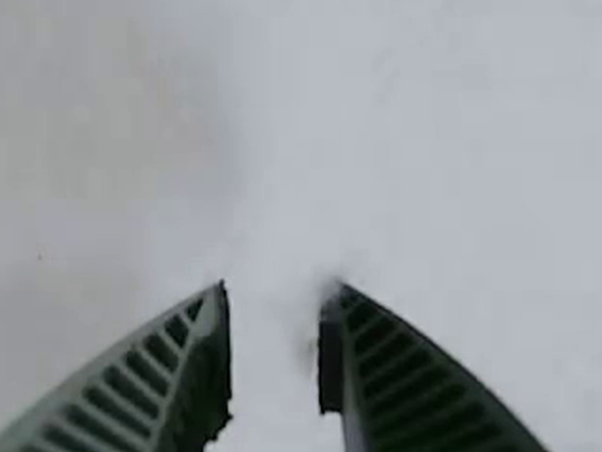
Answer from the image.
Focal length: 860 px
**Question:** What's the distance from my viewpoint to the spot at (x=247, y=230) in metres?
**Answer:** 0.159 m.

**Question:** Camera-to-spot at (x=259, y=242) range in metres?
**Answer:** 0.160 m.

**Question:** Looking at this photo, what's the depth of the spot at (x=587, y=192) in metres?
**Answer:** 0.170 m.

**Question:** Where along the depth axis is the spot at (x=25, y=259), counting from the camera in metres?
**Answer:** 0.153 m.

